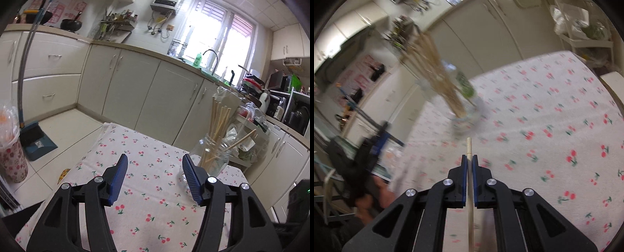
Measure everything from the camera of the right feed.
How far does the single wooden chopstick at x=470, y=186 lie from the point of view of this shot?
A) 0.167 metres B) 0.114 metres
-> B
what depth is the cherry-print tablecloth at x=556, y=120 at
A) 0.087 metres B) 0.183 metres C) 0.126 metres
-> C
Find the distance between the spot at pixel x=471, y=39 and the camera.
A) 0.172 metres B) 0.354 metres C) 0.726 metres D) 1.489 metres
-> C
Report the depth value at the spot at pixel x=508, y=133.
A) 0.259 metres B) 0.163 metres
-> B
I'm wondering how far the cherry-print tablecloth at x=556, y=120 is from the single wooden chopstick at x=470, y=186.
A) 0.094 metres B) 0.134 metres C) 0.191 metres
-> B
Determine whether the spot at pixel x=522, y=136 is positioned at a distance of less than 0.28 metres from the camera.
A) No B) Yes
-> B
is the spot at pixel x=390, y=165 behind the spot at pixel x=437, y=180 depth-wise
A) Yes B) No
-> A
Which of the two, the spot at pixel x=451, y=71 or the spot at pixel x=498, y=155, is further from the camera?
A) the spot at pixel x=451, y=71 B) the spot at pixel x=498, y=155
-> A
